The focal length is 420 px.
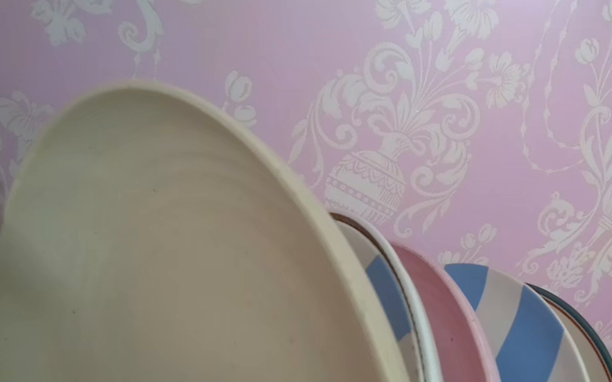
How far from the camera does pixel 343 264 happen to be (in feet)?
0.262

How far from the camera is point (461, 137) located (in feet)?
1.389

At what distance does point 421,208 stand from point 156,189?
1.158 ft

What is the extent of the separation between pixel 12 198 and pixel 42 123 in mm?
301

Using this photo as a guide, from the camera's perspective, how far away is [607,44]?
378mm

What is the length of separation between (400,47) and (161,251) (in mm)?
312

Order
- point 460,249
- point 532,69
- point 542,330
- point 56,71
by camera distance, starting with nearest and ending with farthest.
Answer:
point 542,330 → point 532,69 → point 56,71 → point 460,249

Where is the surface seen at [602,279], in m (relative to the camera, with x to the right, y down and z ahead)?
(0.391, 0.105, 0.479)

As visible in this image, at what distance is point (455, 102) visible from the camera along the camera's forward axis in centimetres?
41.0

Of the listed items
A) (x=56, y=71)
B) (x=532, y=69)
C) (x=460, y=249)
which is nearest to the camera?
(x=532, y=69)

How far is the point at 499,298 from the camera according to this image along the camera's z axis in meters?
0.241

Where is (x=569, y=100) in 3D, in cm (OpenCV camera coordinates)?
(26.9, -9.0, 40.0)

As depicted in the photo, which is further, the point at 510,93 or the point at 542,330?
the point at 510,93

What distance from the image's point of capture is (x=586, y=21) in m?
0.372

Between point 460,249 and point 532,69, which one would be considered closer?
point 532,69

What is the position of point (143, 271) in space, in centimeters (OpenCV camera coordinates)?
(-5.1, 2.6, 15.7)

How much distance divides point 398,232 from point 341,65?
0.173 m

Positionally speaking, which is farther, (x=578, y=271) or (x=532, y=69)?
(x=578, y=271)

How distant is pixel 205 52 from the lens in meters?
0.413

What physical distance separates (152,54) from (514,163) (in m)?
0.351

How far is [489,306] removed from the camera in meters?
0.245

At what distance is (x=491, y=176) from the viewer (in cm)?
43.6

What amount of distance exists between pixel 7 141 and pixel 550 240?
54.6 cm
